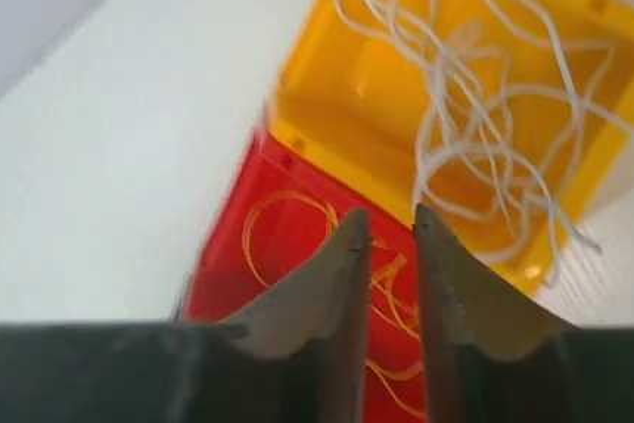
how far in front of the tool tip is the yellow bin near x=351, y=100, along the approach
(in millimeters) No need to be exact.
About 151 mm.
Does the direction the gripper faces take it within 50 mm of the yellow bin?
No.
